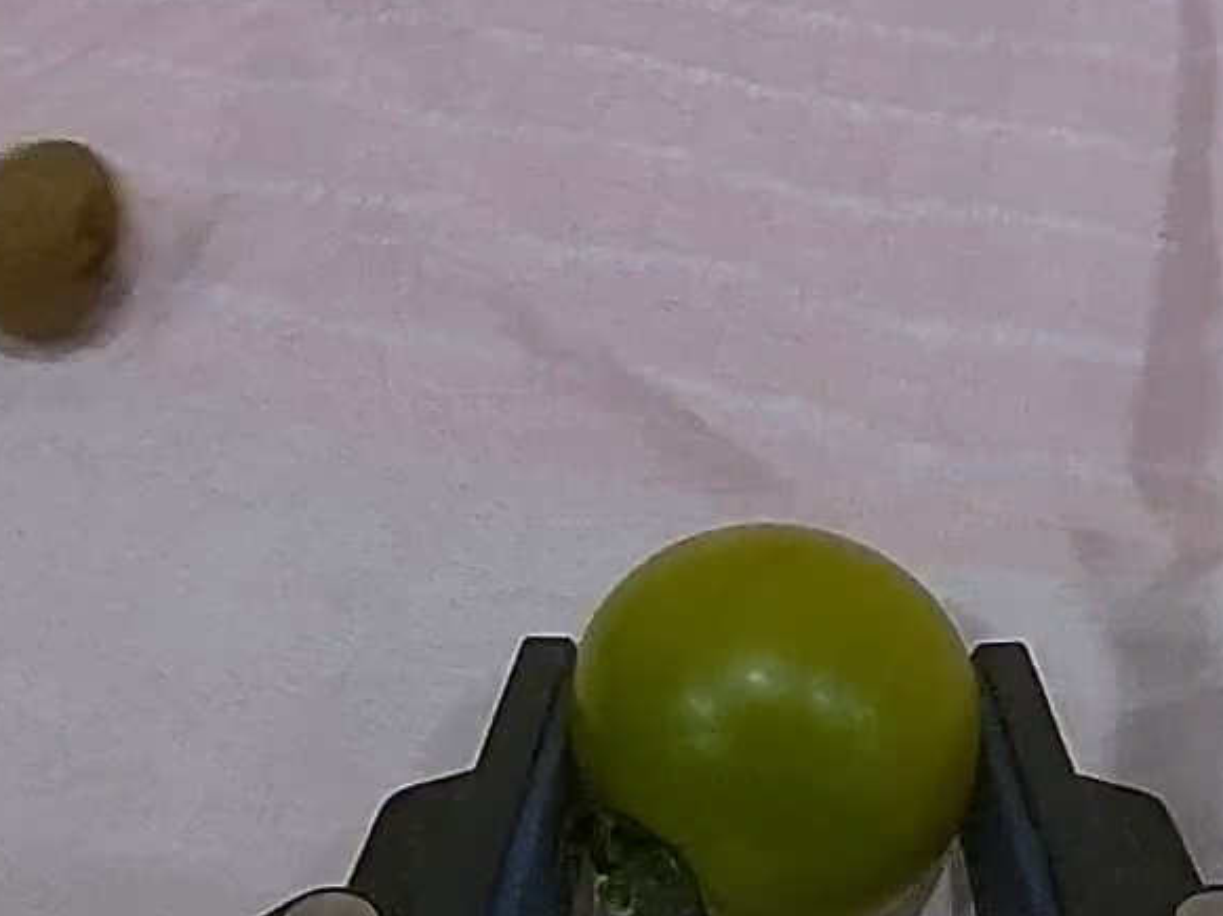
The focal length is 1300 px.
Q1. Is the 60 mm opening of the gripper wide enough for the green tomato seen at x=773, y=704? Reply YES or NO.
A1. YES.

Q2. quick one: does the round brownish-green kiwi-like fruit seen at x=36, y=230 move right or left to get to the green tomato seen at x=773, y=704?
A2. Right.

Q3. If the round brownish-green kiwi-like fruit seen at x=36, y=230 is your reference, is the green tomato seen at x=773, y=704 up or down in this image?
A3. Down.

